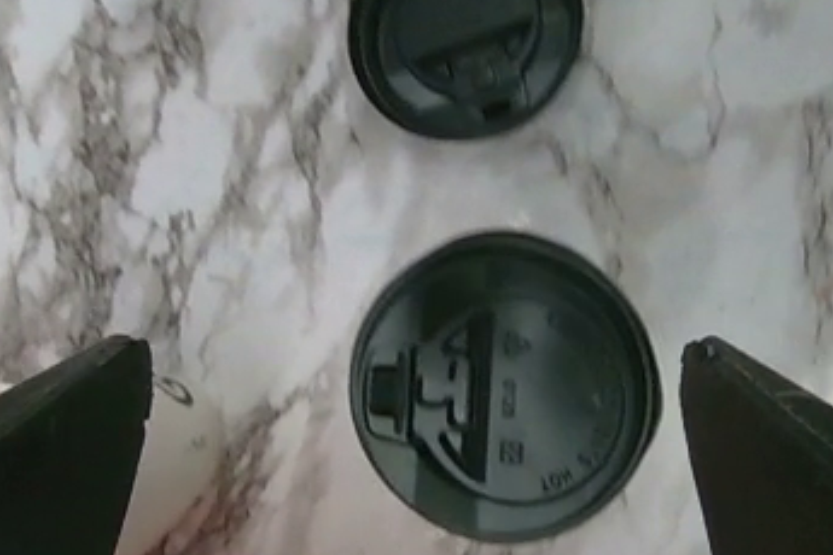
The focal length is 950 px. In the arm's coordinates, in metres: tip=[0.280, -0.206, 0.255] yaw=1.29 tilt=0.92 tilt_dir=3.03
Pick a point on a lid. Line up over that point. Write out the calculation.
Lid: at (503, 367)
Going straight down, the gripper lands at: (522, 321)
Error right in the picture ~ -0.006 m
Error up in the picture ~ -0.013 m
Picture right, in the arm's axes = (cos(yaw), sin(yaw)) = (cos(1.29), sin(1.29)) = (0.277, 0.961)
Picture up, in the arm's axes = (-sin(yaw), cos(yaw)) = (-0.961, 0.277)
Move = error right * picture right + error up * picture up = -0.006 * (0.277, 0.961) + (-0.013) * (-0.961, 0.277) = (0.011, -0.009) m
Target = tip + move = (0.280, -0.206) + (0.011, -0.009) = (0.291, -0.215) m
Length of the move = sqrt(0.011**2 + (-0.009)**2) = 0.014 m
Lined up before moving (within 0.02 m)? 0.014 < 0.02, so yes
